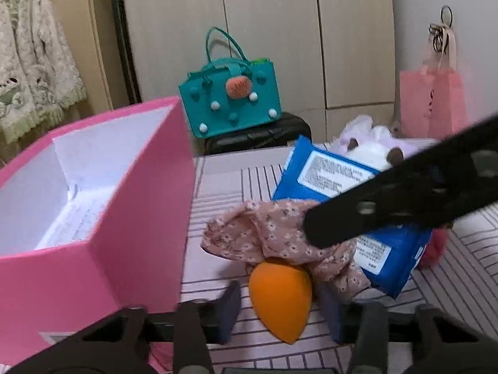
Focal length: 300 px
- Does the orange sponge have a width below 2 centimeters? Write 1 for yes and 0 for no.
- 0
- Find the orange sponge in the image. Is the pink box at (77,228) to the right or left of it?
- Left
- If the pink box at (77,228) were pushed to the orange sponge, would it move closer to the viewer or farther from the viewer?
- Closer
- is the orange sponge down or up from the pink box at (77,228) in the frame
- Down
